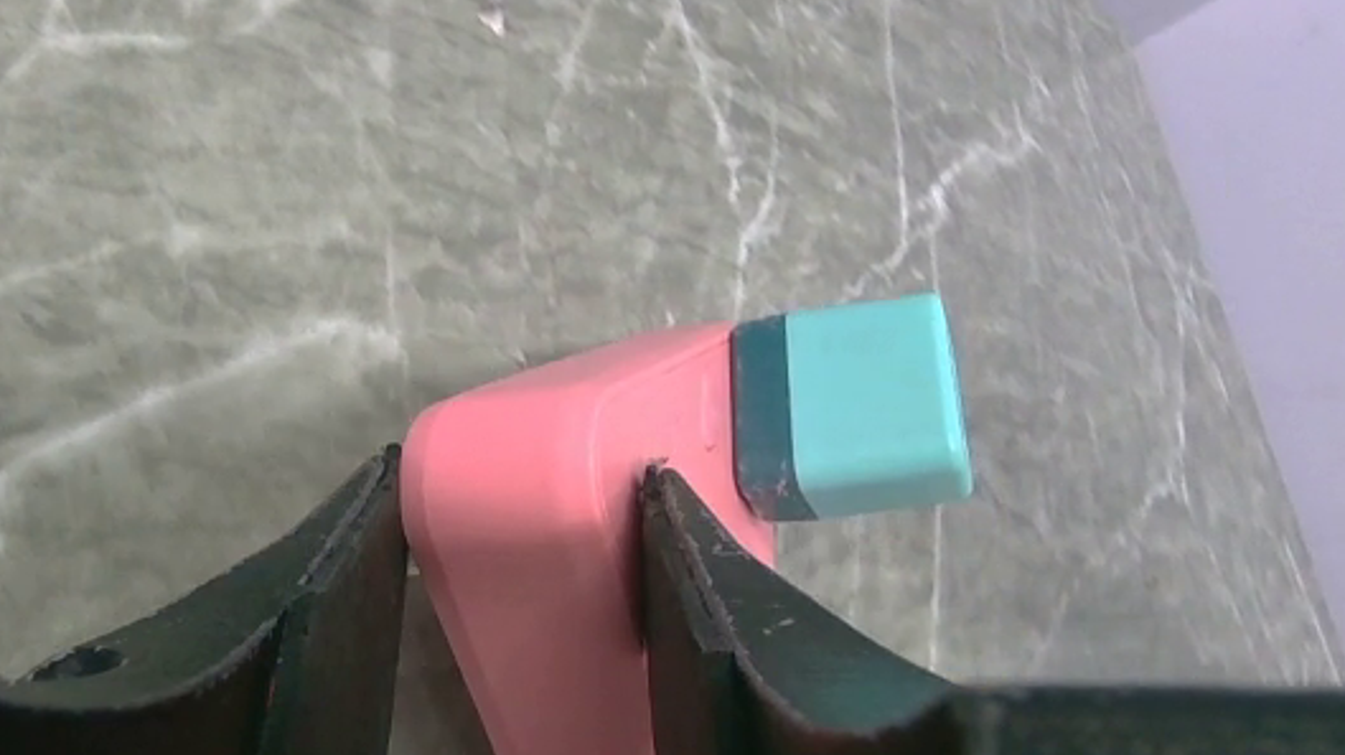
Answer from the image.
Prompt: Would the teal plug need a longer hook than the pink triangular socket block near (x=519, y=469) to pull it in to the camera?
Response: Yes

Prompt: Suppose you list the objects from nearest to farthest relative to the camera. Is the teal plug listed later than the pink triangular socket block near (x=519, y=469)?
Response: Yes

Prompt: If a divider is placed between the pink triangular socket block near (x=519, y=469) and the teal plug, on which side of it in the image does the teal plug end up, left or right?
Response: Right

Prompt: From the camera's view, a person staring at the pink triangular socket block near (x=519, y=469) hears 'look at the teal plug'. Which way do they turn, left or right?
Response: Right

